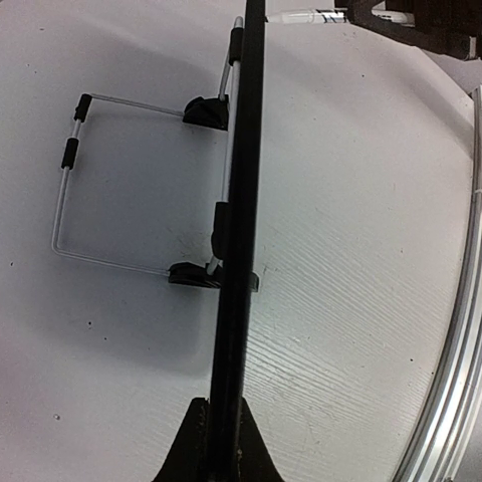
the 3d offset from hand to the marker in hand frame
It needs 52 mm right, 131 mm up and 145 mm forward.
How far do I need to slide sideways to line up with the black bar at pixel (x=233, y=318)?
2 mm right, approximately.
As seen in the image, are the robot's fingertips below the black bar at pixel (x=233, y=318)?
Yes.
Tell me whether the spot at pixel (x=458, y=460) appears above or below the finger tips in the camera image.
The spot at pixel (x=458, y=460) appears below the finger tips in the camera image.
